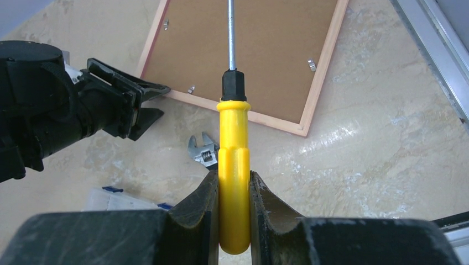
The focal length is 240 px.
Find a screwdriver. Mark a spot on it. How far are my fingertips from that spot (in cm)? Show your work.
Where the fingertips would meet: pixel (235, 178), depth: about 14.8 cm
Screwdriver: pixel (233, 107), depth: about 12.7 cm
Forward = object depth - fingertip depth = 12.7 - 14.8 = -2.1 cm
Right of the fingertips: about -0.1 cm
Down from the fingertips: about -4.1 cm
Distance = sqrt(forward^2 + right^2 + down^2) = sqrt((-2.1)^2 + (-0.1)^2 + (-4.1)^2) = 4.6 cm
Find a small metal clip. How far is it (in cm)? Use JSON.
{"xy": [311, 63], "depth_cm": 36.3}
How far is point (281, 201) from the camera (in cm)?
9.4
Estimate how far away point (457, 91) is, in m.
0.32
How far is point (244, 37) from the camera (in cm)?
40.3
